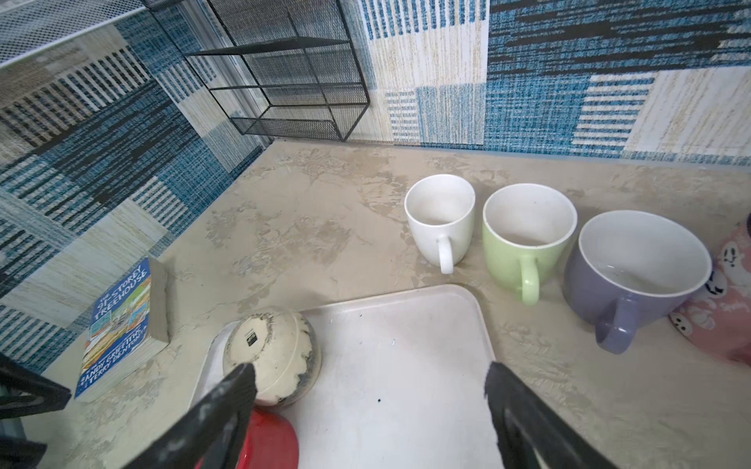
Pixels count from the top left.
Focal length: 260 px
### Someone directly behind the camera, looking where it looks, wants to face the blue mug at (640, 262). Should they turn left or right? Answer in JSON.
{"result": "right"}

### If the goal is to get the green mug at (528, 212) farther from the photo's vertical midline, should I tap its left or right side? Answer in JSON.
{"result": "left"}

### Is it untrue that the white mug at (439, 201) is not right of the blue mug at (640, 262)? Answer in JSON.
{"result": "no"}

